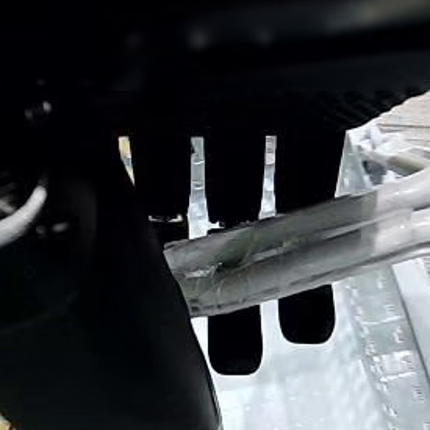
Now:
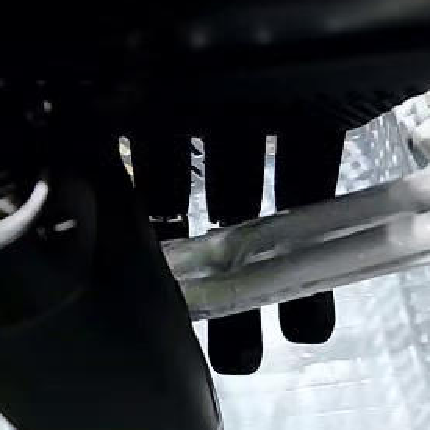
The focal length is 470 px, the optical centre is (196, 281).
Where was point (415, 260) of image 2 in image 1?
moved
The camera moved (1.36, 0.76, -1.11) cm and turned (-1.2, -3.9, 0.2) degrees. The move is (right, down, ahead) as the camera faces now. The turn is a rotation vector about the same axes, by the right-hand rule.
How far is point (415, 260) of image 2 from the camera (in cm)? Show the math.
In image 1: it moved, so can't triangulate
Depth ≈ 8.7 cm
